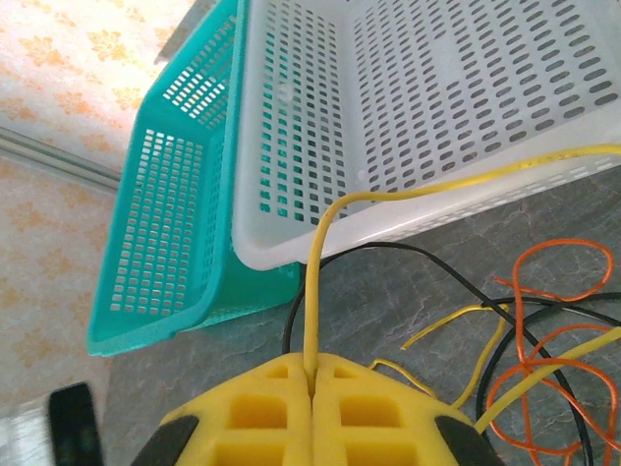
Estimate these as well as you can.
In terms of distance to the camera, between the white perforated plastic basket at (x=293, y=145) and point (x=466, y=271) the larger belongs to the white perforated plastic basket at (x=293, y=145).
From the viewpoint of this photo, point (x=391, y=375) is 26 cm away.
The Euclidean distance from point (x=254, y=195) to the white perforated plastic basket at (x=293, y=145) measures 6 cm.
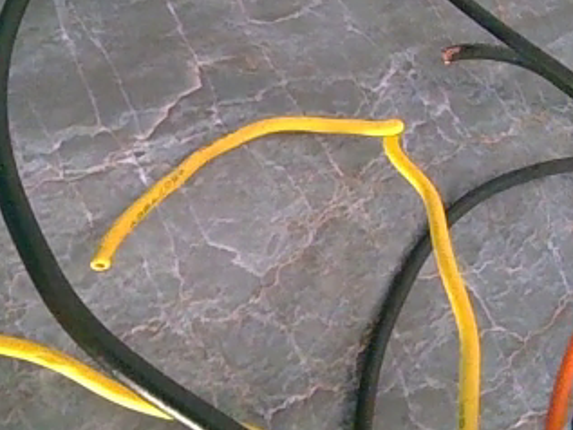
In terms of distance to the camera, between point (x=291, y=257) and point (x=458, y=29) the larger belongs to point (x=458, y=29).
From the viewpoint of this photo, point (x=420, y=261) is 15 cm away.
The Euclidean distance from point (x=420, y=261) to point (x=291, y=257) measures 3 cm.
